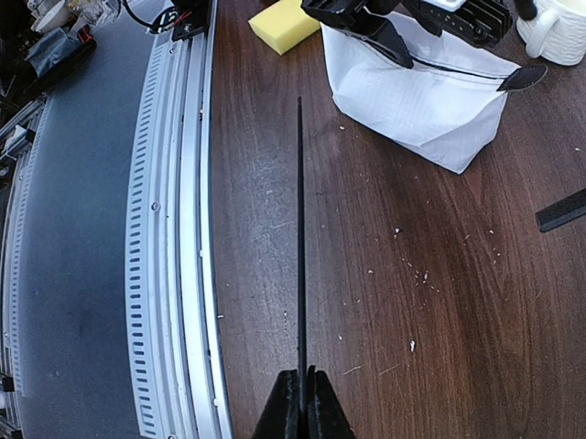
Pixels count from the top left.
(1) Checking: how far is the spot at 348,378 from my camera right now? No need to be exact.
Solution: 25 centimeters
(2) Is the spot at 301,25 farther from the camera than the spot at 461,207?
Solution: yep
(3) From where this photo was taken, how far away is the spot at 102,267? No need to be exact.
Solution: 35 centimeters
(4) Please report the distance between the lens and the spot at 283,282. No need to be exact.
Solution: 29 centimeters
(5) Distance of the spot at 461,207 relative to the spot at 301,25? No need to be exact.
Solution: 29 centimeters
